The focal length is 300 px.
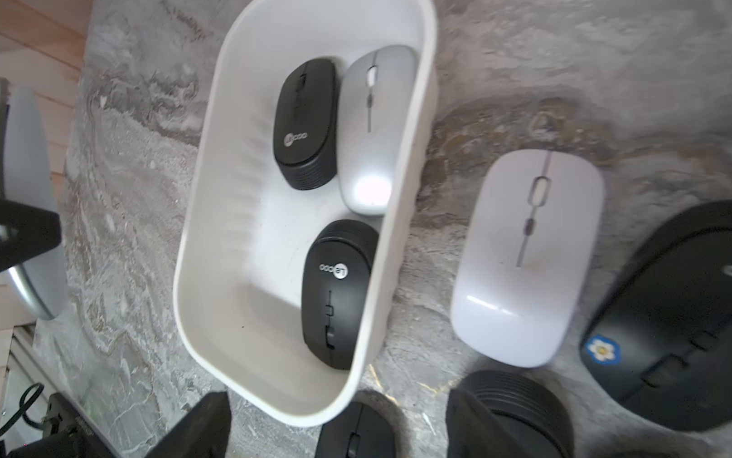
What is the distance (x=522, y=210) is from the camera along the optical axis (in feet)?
0.56

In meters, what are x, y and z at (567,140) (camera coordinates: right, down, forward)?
(0.115, -0.047, 0.186)

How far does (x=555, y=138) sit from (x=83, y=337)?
580 mm

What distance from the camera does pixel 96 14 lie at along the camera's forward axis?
45.9cm

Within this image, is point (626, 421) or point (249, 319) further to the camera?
point (249, 319)

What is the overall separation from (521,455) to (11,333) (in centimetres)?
80.2

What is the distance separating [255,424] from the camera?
0.26m

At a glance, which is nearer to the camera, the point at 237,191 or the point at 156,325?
the point at 237,191

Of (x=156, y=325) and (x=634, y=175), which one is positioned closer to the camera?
(x=634, y=175)

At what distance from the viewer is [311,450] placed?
23.5 cm

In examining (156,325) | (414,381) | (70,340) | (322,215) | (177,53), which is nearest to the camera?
(414,381)

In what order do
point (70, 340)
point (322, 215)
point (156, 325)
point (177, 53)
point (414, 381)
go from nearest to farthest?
point (414, 381), point (322, 215), point (156, 325), point (177, 53), point (70, 340)

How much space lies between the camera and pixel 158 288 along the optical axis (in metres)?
0.33

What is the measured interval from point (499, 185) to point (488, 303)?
0.203 ft

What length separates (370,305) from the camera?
0.508 ft

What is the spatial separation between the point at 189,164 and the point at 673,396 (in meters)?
0.40

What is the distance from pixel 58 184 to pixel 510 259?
0.68 metres

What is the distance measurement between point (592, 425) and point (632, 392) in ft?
0.10

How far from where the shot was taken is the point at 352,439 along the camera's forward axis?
0.20 meters

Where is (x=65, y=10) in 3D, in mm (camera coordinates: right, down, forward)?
(-485, -328, 452)

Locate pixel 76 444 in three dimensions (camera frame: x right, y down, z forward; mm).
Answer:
(-362, 252, 346)

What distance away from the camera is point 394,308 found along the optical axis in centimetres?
21.9

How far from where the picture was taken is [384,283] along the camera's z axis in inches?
6.52
